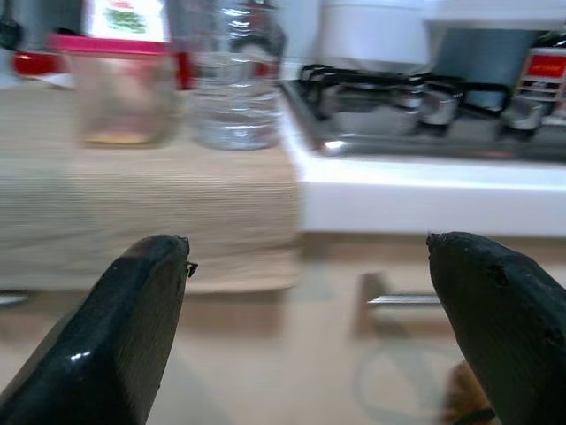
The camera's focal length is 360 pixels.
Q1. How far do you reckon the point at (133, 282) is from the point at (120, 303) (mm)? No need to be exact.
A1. Roughly 6mm.

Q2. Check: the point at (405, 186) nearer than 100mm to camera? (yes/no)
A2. No.

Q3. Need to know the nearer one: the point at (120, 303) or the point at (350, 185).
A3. The point at (120, 303).

